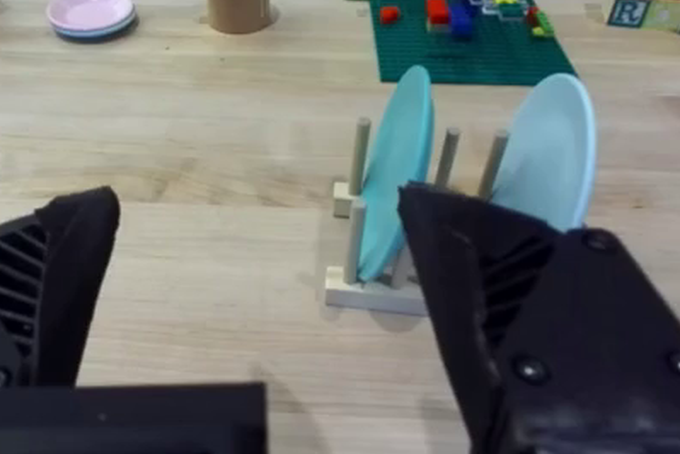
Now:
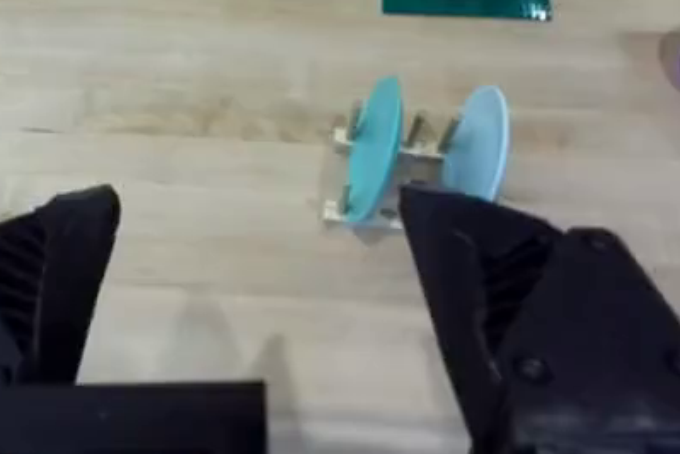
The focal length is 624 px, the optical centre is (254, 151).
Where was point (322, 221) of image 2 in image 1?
[323, 300]
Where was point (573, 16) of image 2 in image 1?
[606, 83]
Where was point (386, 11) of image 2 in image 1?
[384, 79]
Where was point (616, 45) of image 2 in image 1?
[667, 108]
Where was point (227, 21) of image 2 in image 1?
[195, 88]
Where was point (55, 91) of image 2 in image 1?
out of view
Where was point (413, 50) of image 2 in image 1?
hidden
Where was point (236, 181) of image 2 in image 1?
[197, 252]
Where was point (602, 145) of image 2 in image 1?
out of view
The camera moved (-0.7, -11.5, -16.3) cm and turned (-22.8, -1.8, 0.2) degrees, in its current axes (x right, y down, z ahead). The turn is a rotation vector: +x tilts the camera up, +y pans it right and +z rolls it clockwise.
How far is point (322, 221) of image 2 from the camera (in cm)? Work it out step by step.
Match in image 1: (323, 300)
Lens distortion: small
With the camera's turn undone = (323, 300) rotated by (22.8, 1.8, -0.2) degrees = (342, 48)
Parallax in y = 48 − 221 = -173 px
Pixels from centre = 48 − 151 = -103 px
Depth = (focal length × move down − pixels from centre × move ahead) / parallax = (624 × (-11.5) − (-103) × (-16.3)) / (-173) = (-7176 − 1678.9) / (-173) = -8854.9 / (-173) = 51.2 cm
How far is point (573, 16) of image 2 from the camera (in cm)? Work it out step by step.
Match in image 1: (606, 83)
Lens distortion: small
With the camera's turn undone = (606, 83) rotated by (22.8, 1.8, -0.2) degrees = (683, -201)
Parallax in y = -201 − 16 = -217 px
Pixels from centre = -201 − 151 = -352 px
Depth = (focal length × move down − pixels from centre × move ahead) / parallax = (624 × (-11.5) − (-352) × (-16.3)) / (-217) = (-7176 − 5737.6) / (-217) = -12913.6 / (-217) = 59.5 cm
